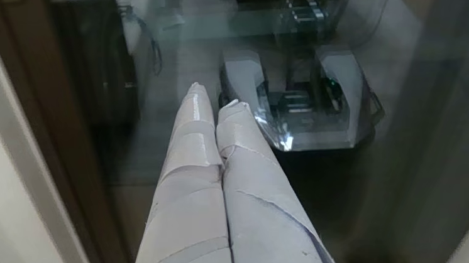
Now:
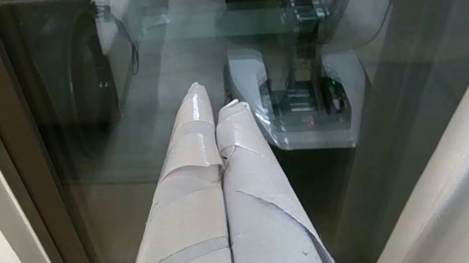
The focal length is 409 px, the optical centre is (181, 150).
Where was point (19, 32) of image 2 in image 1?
[77, 30]
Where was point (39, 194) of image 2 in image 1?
[82, 196]
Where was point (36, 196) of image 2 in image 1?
[79, 198]
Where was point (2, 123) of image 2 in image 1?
[53, 124]
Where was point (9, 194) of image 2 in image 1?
[54, 197]
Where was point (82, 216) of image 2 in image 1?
[121, 217]
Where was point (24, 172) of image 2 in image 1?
[70, 174]
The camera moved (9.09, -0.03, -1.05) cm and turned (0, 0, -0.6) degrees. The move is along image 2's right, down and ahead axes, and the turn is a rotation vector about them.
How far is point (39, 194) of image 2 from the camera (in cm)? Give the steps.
Match in image 1: (82, 196)
Lens distortion: small
With the camera's turn undone = (82, 196) rotated by (0, 0, 0.6) degrees = (82, 195)
Parallax in x = 82 - 39 = 43 px
Pixels from centre = 82 - 181 = -99 px
Depth = (focal length × move right - pixels from centre × move ahead) / parallax = (409 × 9.09 - (-99) × (-1.05)) / 43 = (3717.81 - 103.95) / 43 = 3613.86 / 43 = 84.0 cm
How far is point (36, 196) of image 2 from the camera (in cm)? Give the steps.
Match in image 1: (79, 198)
Lens distortion: small
With the camera's turn undone = (79, 198) rotated by (0, 0, 0.6) degrees = (79, 197)
Parallax in x = 79 - 36 = 43 px
Pixels from centre = 79 - 181 = -102 px
Depth = (focal length × move right - pixels from centre × move ahead) / parallax = (409 × 9.09 - (-102) × (-1.05)) / 43 = (3717.81 - 107.1) / 43 = 3610.71 / 43 = 84.0 cm
